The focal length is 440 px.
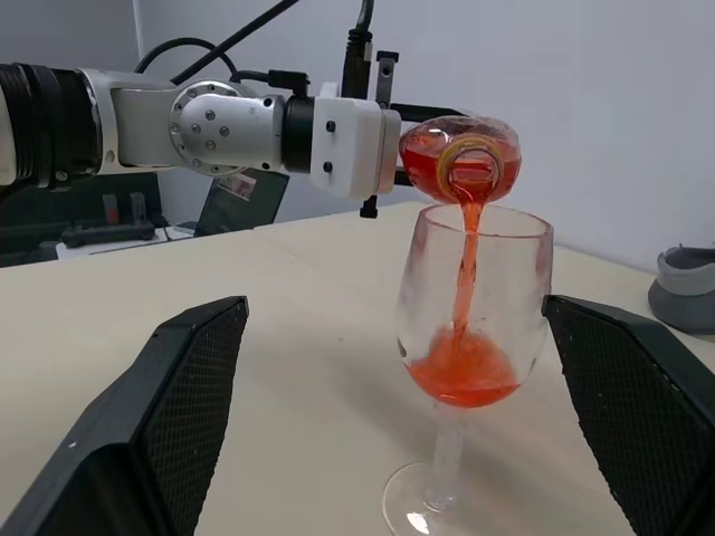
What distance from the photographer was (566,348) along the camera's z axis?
9.3 centimetres

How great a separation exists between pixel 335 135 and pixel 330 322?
25.6cm

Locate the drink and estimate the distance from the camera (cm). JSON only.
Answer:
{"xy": [466, 269], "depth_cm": 18.0}

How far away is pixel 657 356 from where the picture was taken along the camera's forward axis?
0.221 ft

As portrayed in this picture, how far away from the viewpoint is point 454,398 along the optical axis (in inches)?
7.86

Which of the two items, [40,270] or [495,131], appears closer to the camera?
[495,131]

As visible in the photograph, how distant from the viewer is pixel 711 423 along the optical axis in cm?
5.8

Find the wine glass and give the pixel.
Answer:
(476, 325)

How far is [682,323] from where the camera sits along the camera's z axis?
46.7 cm

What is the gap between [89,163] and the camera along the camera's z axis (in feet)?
0.830

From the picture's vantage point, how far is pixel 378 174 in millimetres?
243

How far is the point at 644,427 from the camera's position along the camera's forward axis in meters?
0.068

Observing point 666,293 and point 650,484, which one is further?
point 666,293

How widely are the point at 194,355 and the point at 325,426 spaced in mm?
270

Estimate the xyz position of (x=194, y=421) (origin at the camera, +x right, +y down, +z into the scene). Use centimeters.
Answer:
(-2.5, 2.5, 7.0)

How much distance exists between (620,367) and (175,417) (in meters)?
0.072

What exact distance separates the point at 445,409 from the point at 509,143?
0.452 feet

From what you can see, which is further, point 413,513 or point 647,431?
point 413,513

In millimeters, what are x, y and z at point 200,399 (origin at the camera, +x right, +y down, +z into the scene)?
(-25, 22, 72)
